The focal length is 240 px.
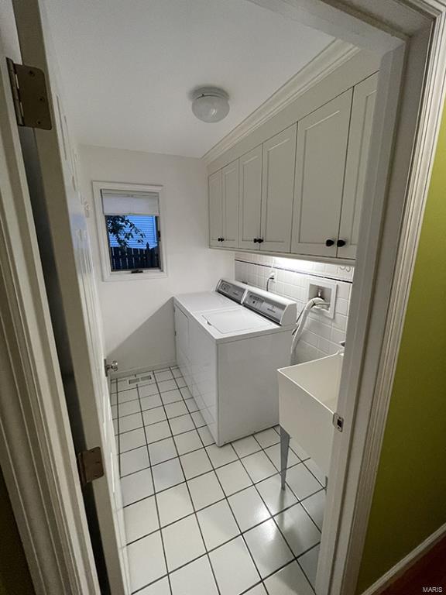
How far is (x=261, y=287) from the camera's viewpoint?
2.56m

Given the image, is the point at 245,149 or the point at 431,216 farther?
the point at 245,149

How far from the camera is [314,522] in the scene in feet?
4.62

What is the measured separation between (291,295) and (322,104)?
1.35 m

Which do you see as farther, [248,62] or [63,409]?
[248,62]

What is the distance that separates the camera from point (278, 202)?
1.58m

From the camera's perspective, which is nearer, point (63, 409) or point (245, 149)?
point (63, 409)

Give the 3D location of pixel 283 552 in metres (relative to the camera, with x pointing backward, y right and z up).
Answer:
(-1.27, 0.32, -1.35)

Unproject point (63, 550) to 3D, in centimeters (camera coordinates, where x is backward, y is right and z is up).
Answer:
(-48, -32, -50)

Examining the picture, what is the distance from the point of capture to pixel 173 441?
6.46 ft

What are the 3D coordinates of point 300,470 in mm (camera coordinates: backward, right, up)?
(-1725, 557, -1240)

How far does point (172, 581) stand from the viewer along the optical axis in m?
1.18

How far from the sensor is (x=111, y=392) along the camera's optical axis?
255 cm

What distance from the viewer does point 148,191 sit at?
8.24 ft

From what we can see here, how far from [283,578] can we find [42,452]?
1.47 meters

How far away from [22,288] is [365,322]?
85cm

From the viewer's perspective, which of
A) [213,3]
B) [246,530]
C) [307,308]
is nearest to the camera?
[213,3]

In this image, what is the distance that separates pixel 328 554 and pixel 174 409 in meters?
1.60

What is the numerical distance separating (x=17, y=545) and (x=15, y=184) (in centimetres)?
66

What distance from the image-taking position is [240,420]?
1922 millimetres

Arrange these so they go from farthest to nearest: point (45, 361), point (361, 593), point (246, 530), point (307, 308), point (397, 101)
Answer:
point (307, 308)
point (246, 530)
point (361, 593)
point (397, 101)
point (45, 361)

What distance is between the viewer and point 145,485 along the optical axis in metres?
1.63

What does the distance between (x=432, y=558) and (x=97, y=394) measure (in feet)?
6.04
